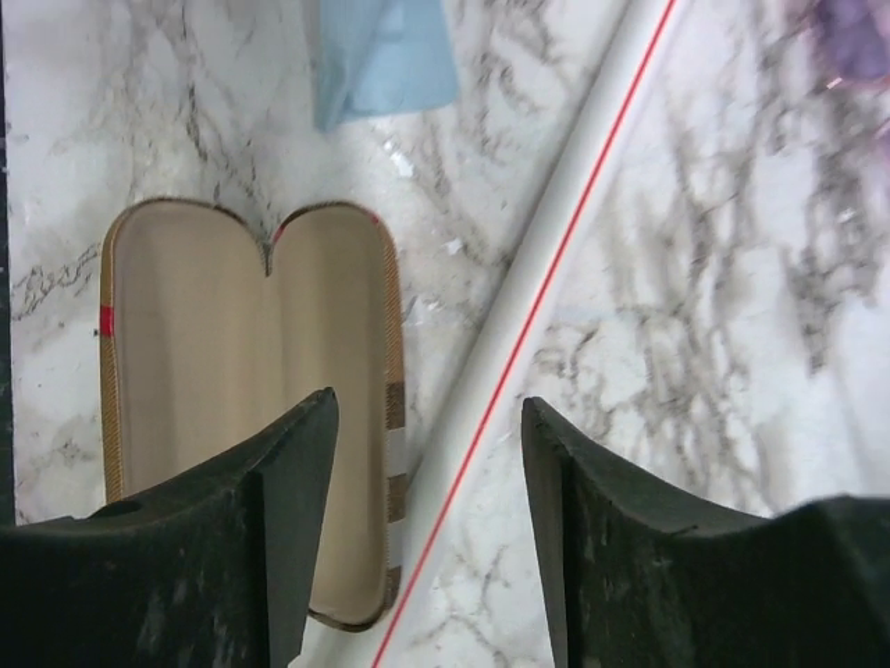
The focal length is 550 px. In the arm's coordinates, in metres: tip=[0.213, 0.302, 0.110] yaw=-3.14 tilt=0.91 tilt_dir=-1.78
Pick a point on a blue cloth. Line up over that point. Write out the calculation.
Blue cloth: at (387, 61)
Going straight down, the gripper lands at: (401, 396)
Gap right in the image ≈ 0.002 m
Gap up in the image ≈ 0.142 m
Image right, in the arm's axes = (cos(yaw), sin(yaw)) = (cos(-3.14), sin(-3.14)) = (-1.000, -0.002)
Image up, in the arm's axes = (-sin(yaw), cos(yaw)) = (0.002, -1.000)
Move = gap right * image right + gap up * image up = 0.002 * (-1.000, -0.002) + 0.142 * (0.002, -1.000) = (-0.002, -0.142) m
New position = tip + move = (0.213, 0.302) + (-0.002, -0.142) = (0.211, 0.160) m
Distance to move = sqrt((-0.002)^2 + (-0.142)^2) = 0.142 m
Lined up already (within 0.02 m)? 0.142 >= 0.02, so no
